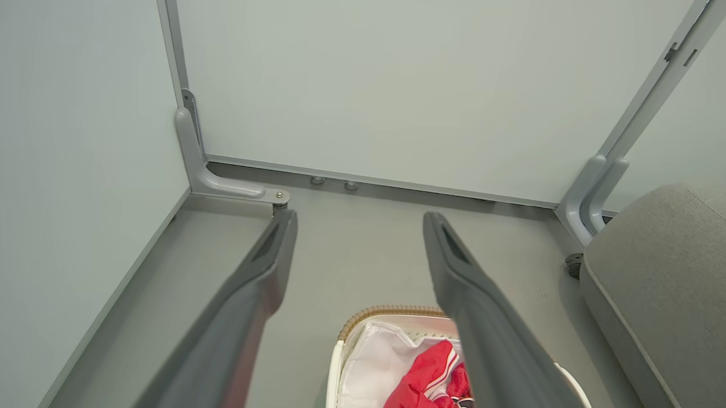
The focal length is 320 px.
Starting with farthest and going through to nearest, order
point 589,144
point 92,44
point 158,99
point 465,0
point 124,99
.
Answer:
point 589,144 > point 465,0 > point 158,99 > point 124,99 > point 92,44

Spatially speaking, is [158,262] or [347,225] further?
[347,225]

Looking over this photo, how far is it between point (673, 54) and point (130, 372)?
45.07 inches

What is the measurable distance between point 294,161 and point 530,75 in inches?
21.44

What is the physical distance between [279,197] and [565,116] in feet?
2.151

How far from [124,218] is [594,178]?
39.04 inches

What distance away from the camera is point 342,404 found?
0.404m

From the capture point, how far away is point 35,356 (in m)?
0.314

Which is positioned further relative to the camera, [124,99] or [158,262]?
[158,262]

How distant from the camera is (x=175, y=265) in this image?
59.7 centimetres

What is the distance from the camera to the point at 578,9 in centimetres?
57.1

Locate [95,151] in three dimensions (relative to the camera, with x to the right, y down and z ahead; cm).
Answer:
(-33.5, -6.6, 37.2)

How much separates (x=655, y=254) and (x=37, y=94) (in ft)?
2.742

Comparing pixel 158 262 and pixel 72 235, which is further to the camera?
pixel 158 262

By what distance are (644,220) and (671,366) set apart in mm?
229

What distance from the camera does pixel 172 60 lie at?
0.513m

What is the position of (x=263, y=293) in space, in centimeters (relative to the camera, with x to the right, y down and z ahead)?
(-2.5, 2.2, 7.7)

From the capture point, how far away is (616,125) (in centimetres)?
71.7

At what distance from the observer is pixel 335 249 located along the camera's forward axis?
27.40 inches

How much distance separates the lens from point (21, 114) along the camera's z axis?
0.268 m

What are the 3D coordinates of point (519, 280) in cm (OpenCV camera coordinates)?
(35.3, 17.3, 72.1)

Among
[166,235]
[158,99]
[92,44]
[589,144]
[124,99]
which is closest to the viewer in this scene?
[92,44]

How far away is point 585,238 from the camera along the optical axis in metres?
0.772
